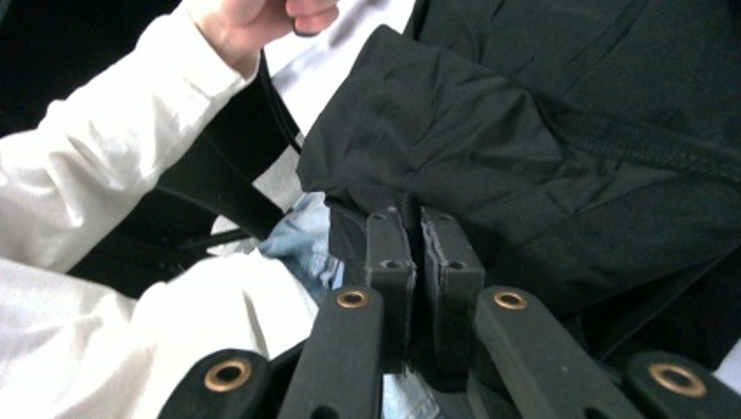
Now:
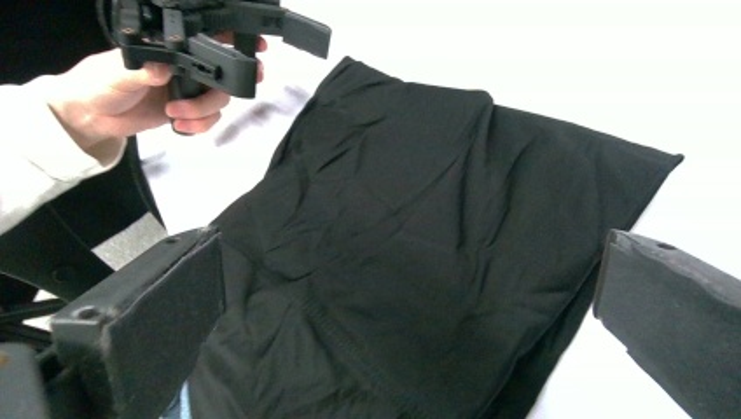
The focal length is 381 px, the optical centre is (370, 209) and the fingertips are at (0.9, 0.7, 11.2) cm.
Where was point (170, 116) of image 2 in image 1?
[291, 14]
